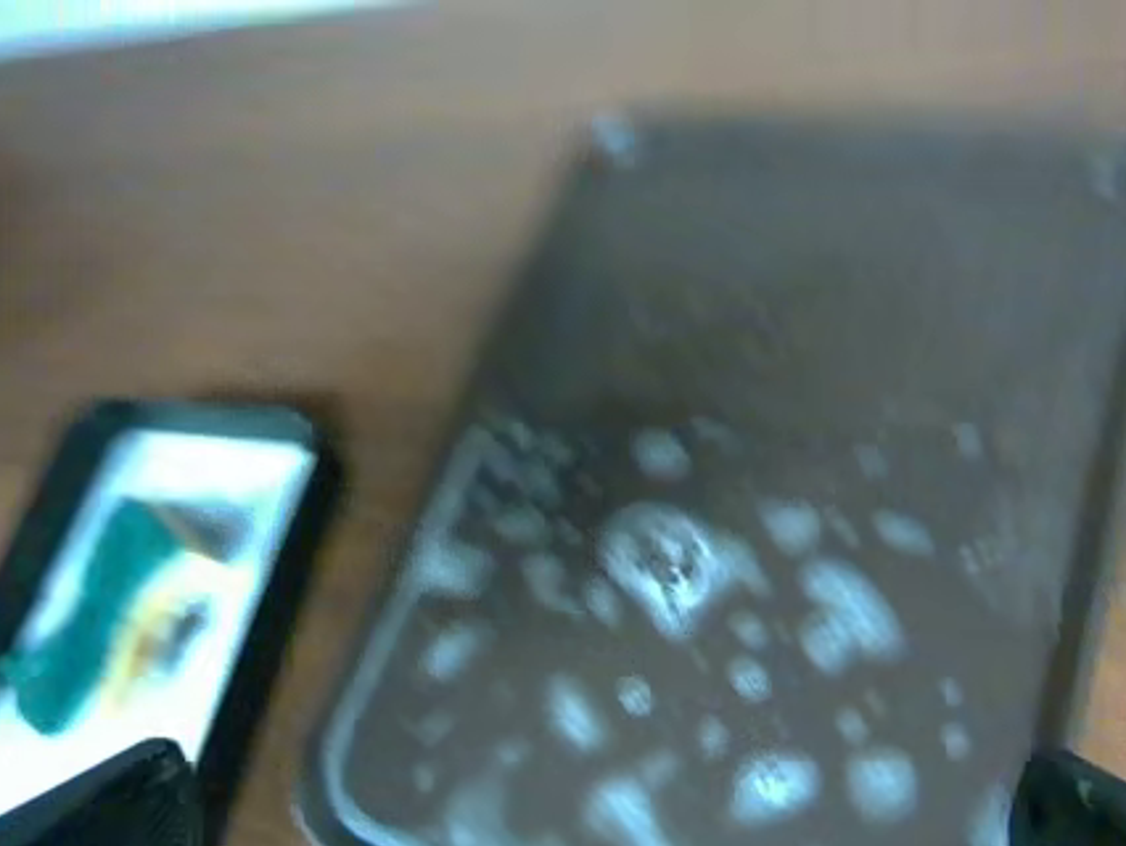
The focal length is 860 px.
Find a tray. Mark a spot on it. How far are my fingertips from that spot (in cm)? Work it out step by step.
Where the fingertips would meet: at (598, 787), depth ≈ 9.5 cm
Tray: at (820, 371), depth ≈ 39.7 cm
Ahead = object depth − fingertip depth = 39.7 − 9.5 = 30.2 cm
Right of the fingertips ≈ 10.2 cm
Down from the fingertips ≈ -8.2 cm
Straight-line distance = √(ahead² + right² + down²) = √(30.2² + 10.2² + (-8.2)²) = 32.9 cm
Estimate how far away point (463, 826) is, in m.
0.359
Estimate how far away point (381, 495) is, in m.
0.451
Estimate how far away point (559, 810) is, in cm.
34.9
